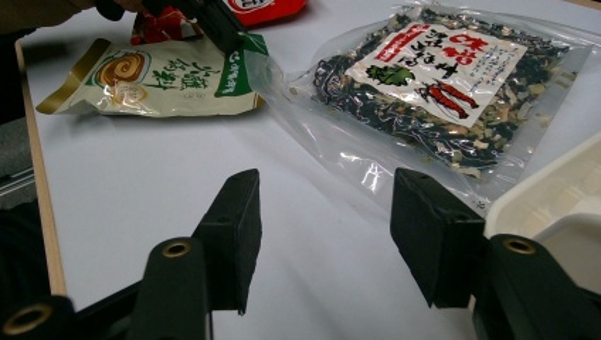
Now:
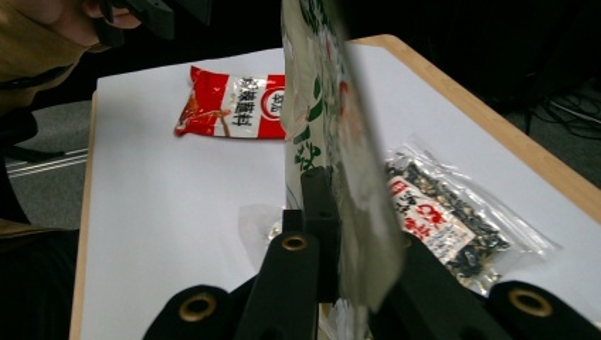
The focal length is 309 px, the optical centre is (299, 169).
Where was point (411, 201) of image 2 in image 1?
[441, 35]
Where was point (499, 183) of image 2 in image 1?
[523, 14]
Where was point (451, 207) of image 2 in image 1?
[486, 32]
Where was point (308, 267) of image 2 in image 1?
on the gripper
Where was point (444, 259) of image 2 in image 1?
[505, 73]
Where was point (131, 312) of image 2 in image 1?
[127, 221]
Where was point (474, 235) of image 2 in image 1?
[526, 48]
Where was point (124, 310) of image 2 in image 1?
[117, 222]
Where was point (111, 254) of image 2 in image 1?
[81, 171]
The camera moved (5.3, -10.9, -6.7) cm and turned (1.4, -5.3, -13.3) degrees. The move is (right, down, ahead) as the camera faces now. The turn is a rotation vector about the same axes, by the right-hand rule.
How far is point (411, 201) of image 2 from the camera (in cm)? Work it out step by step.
Match in image 1: (441, 35)
Lens distortion: small
Corrected for the turn = (441, 35) rotated by (-1.4, 5.3, 13.3) degrees = (504, 78)
Parallax in y = 78 − 201 = -123 px
Pixels from centre = 78 − 169 = -91 px
Depth = (focal length × move down − pixels from centre × move ahead) ÷ parallax = (309 × (-10.9) − (-91) × (-6.7)) ÷ (-123) = (-3368.1 − 609.7) ÷ (-123) = -3977.8 ÷ (-123) = 32.3 cm
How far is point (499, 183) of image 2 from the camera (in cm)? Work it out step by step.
Match in image 1: (523, 14)
Lens distortion: small
Corrected for the turn = (523, 14) rotated by (-1.4, 5.3, 13.3) degrees = (599, 74)
Parallax in y = 74 − 183 = -109 px
Pixels from centre = 74 − 169 = -95 px
Depth = (focal length × move down − pixels from centre × move ahead) ÷ parallax = (309 × (-10.9) − (-95) × (-6.7)) ÷ (-109) = (-3368.1 − 636.5) ÷ (-109) = -4004.6 ÷ (-109) = 36.7 cm
